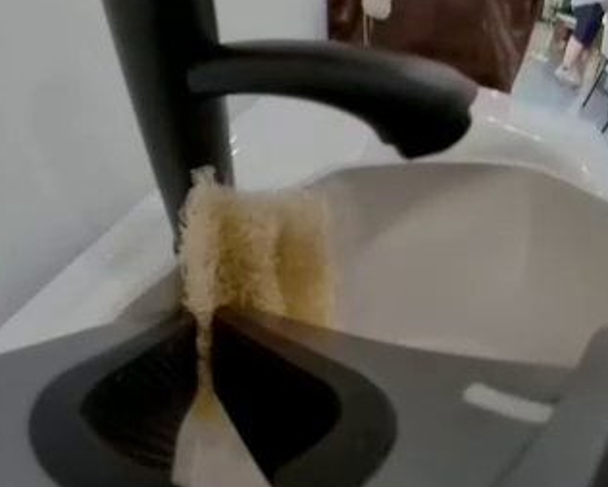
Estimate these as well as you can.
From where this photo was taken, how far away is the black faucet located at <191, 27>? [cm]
7.0 centimeters
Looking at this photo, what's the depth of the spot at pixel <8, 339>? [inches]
4.3 inches
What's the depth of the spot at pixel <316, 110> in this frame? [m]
0.293 meters
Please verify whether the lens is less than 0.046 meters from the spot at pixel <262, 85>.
no
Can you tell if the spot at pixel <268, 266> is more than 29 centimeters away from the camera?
no
